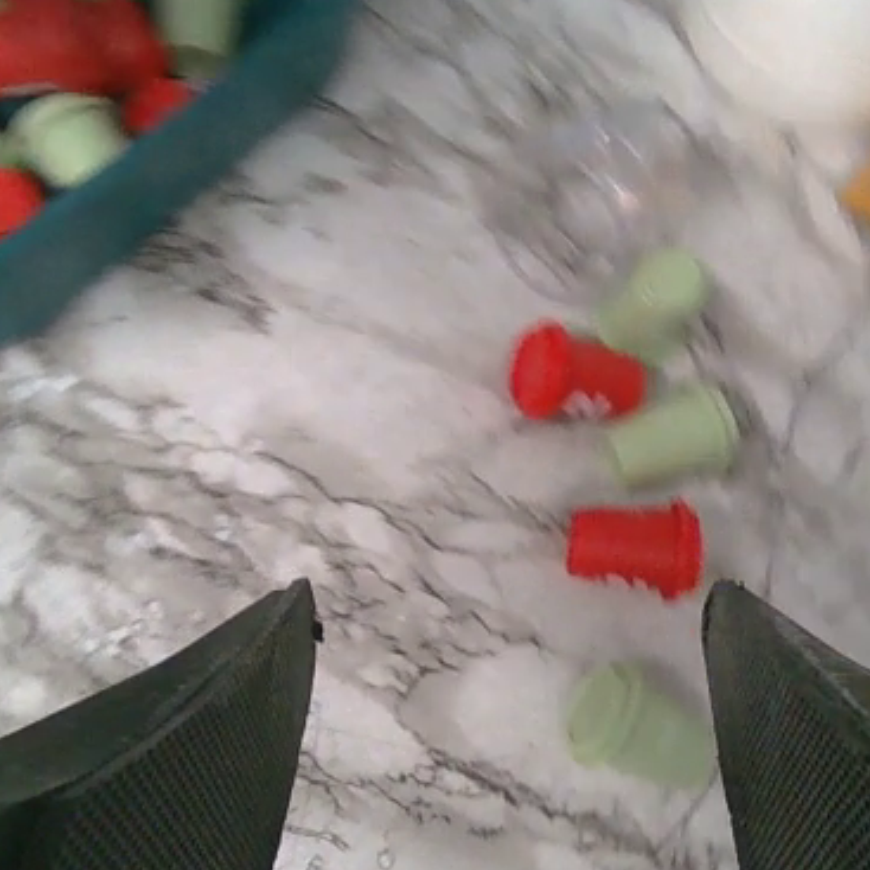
- fingertips—the red pod located at <563, 375> distance?
- That's about 18.6 cm.
